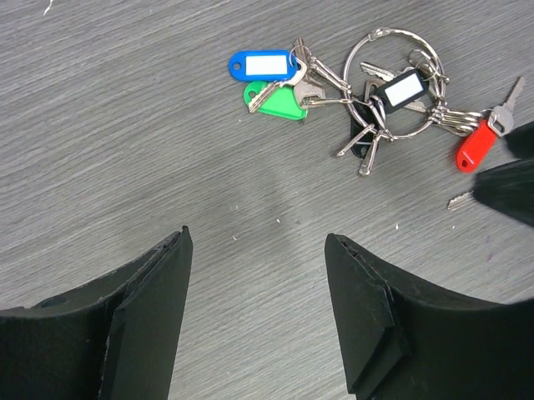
1. Scrolling through this picture from its upper end, which of the blue tag located at 268,66 or the bare silver key located at 464,199 do you come across first?
a: the blue tag b: the bare silver key
a
2. Reading the image line by line, starting at the top like a page of text, which of the blue tag located at 268,66 or the bare silver key located at 464,199 comes earlier?
a: the bare silver key b: the blue tag
b
3. In this photo, which edge of the blue tag located at 268,66 faces toward the red-headed key located at 477,145: right or left?
a: right b: left
a
4. If the gripper was sweeping rightward in the camera view to line up with the red-headed key located at 477,145 and stopped now, which describes its error, overshot or stopped short?
a: overshot b: stopped short
b
5. If the blue tag located at 268,66 were turned to face away from the bare silver key located at 464,199, which way would it face in the image, left or right?
a: right b: left
b
6. Which side should I shove the bare silver key located at 464,199 from, right or left, so it slides out of the frame across the closer side edge?
a: right b: left
b
